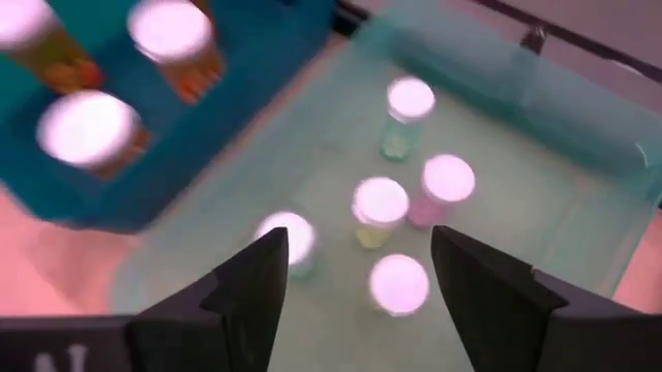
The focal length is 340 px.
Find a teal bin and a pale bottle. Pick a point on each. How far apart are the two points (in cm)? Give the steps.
Teal bin: at (579, 176), depth ≈ 23.2 cm
Pale bottle: at (400, 282), depth ≈ 16.2 cm
Offset in the image plane ≈ 15.0 cm
Depth offset = 23.2 − 16.2 = 7.0 cm
Straight-line distance = √(offset in the image plane² + depth offset²) = √(15.0² + 7.0²) = 16.6 cm
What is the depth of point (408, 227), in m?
0.219
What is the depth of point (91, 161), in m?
0.174
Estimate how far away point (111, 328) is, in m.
0.034
